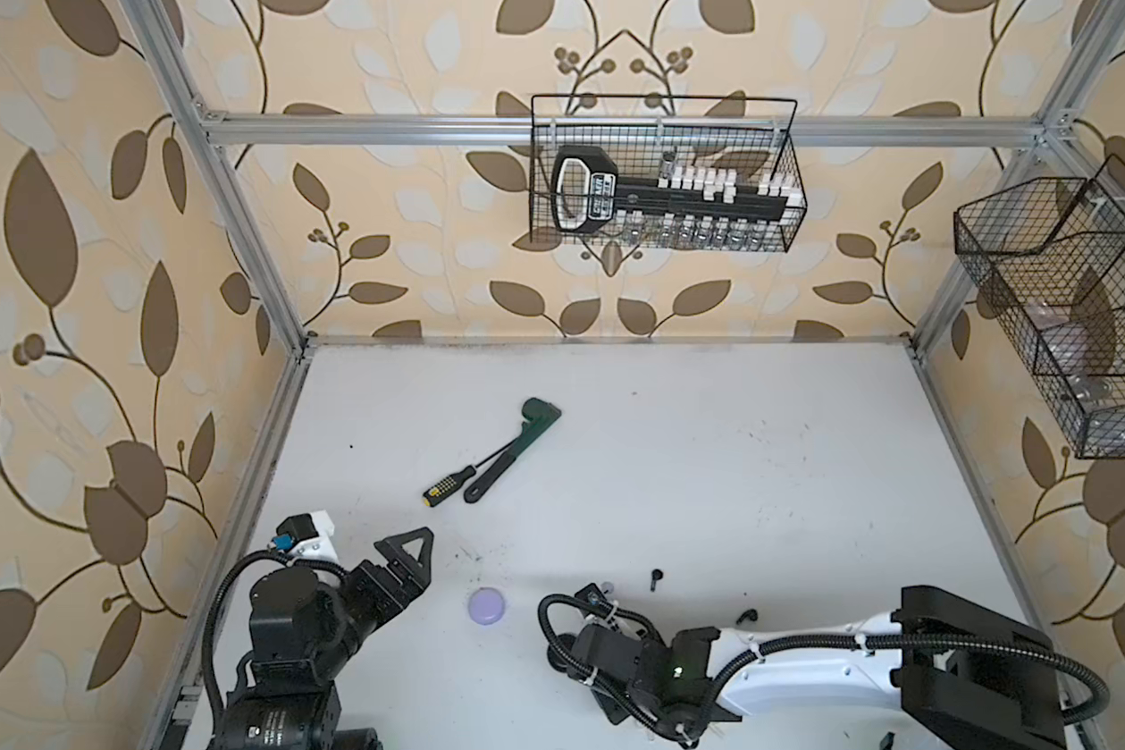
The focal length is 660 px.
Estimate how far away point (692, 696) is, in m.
0.584
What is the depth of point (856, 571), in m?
0.943
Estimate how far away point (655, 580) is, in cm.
92.6
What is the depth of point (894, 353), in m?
1.216
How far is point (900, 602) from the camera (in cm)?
48.6
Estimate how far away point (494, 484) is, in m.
1.034
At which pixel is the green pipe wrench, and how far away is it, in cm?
(541, 416), 109.7 cm
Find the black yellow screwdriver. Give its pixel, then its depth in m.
(449, 484), 1.008 m
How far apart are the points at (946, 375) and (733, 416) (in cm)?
43.0
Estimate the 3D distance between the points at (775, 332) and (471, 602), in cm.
74.7
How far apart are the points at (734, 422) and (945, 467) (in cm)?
33.9
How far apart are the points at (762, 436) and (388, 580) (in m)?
0.670
